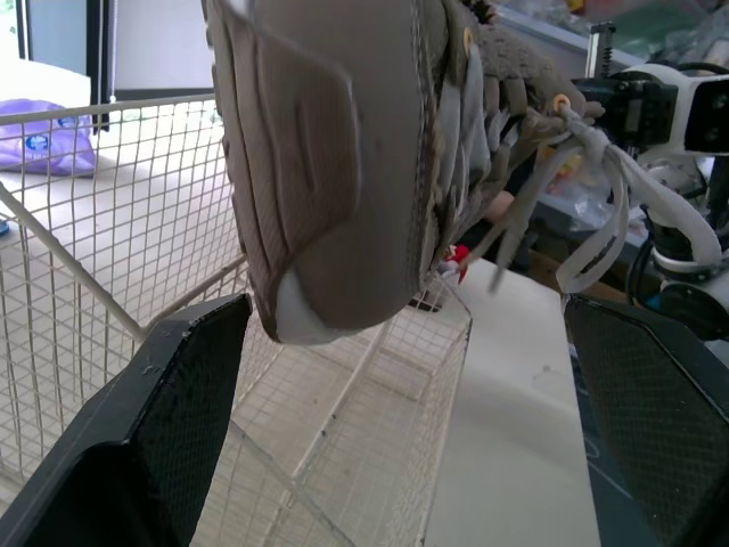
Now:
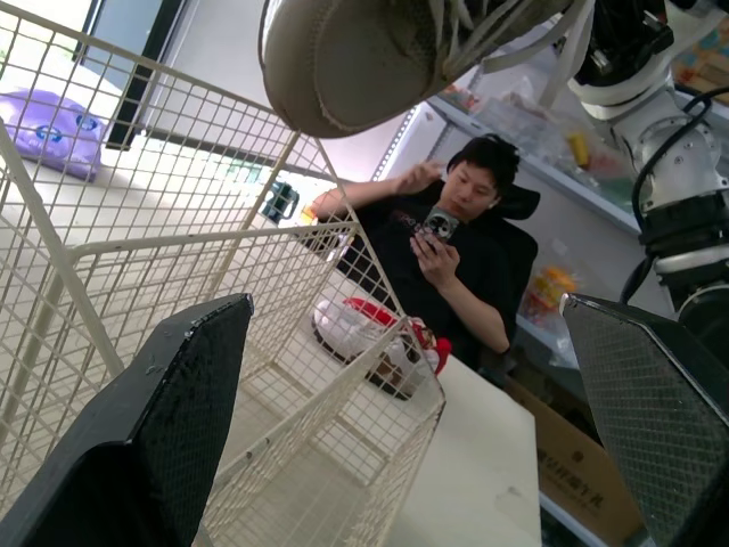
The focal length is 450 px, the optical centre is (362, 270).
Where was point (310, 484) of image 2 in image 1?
[372, 410]
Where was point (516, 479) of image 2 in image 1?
[550, 357]
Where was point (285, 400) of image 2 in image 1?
[332, 343]
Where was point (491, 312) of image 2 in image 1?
[506, 198]
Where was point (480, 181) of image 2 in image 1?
hidden
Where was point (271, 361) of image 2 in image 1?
hidden
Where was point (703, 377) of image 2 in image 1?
on the gripper
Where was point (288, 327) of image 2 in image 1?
hidden
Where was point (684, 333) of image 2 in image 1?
on the gripper
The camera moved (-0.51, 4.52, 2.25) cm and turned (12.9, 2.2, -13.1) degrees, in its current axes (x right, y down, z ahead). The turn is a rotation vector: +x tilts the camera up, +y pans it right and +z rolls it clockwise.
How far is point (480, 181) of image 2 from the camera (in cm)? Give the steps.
In image 1: hidden, so can't triangulate
Depth ~ 101.4 cm
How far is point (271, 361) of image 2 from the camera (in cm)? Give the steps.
In image 1: hidden, so can't triangulate
Depth ~ 44.6 cm
